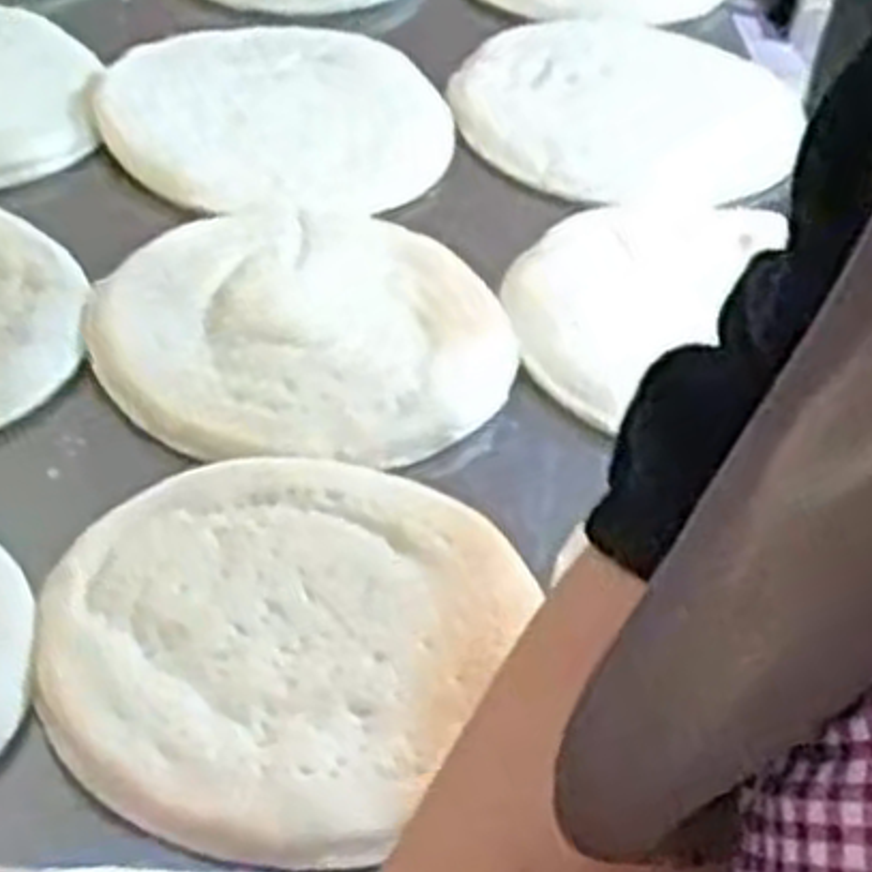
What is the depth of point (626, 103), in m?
0.901
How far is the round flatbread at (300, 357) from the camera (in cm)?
74.0
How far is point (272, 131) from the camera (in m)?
0.885
